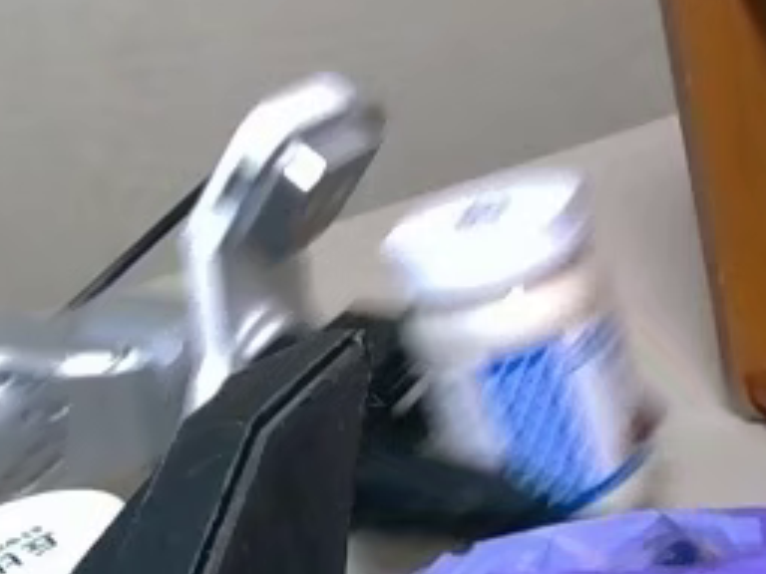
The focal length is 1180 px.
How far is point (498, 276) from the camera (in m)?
0.310
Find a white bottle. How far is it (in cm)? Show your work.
Pixel: (519, 345)
Endpoints: (429, 382), (619, 326)
Apparent span = sqrt((619 - 429)**2 + (382 - 326)**2) = 198 px
Actual span ~ 5.6 cm
Depth = focal length * actual span / apparent span = 1180 * 5.6 / 198 = 33.4 cm
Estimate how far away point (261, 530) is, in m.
0.082
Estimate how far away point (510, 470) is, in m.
0.325
